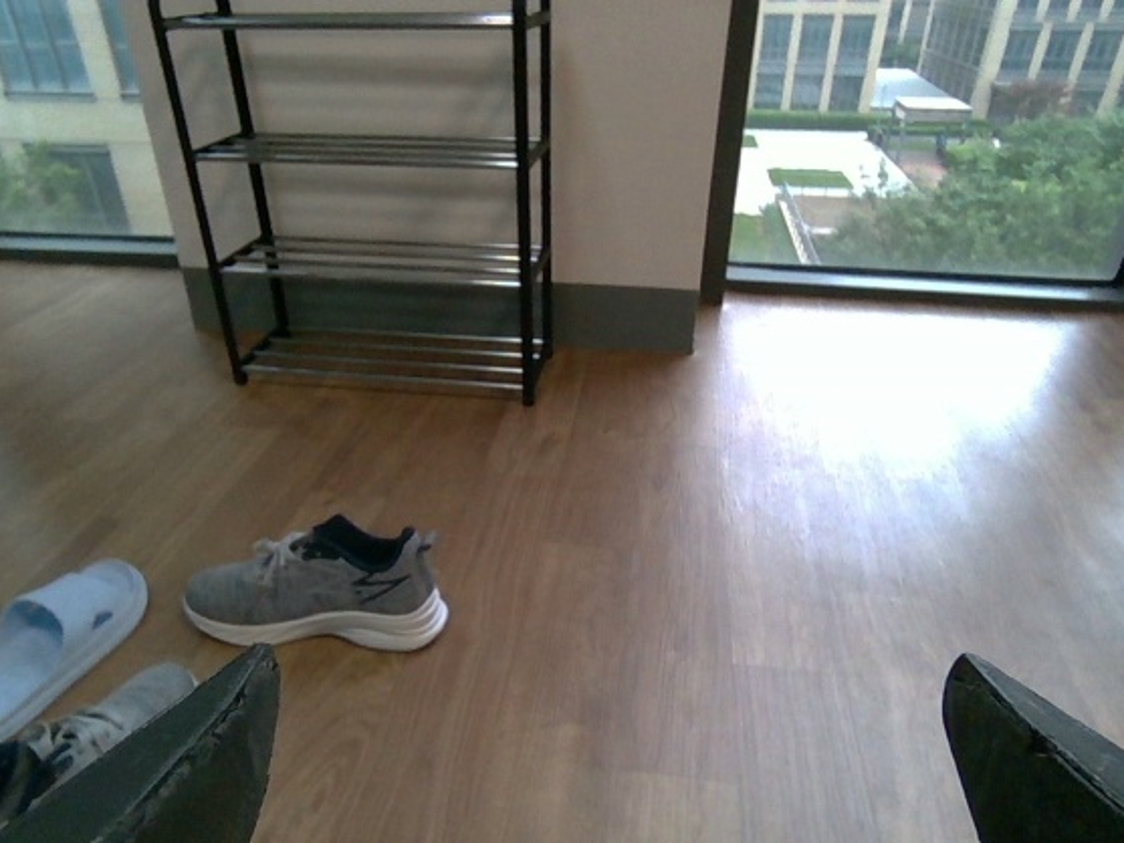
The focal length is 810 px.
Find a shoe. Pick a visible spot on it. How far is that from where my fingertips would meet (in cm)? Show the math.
Where the fingertips would meet: at (610, 673), depth ~ 10.0 cm
Shoe: at (356, 585), depth ~ 78.0 cm
Forward = object depth - fingertip depth = 78.0 - 10.0 = 68.0 cm
Right of the fingertips ~ -19.3 cm
Down from the fingertips ~ 6.7 cm
Straight-line distance = sqrt(forward**2 + right**2 + down**2) = sqrt(68.0**2 + (-19.3)**2 + 6.7**2) = 71.0 cm
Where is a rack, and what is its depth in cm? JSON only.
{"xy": [477, 362], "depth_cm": 137.2}
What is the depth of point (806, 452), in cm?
115.3
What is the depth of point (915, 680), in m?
0.788
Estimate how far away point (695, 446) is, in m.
1.163
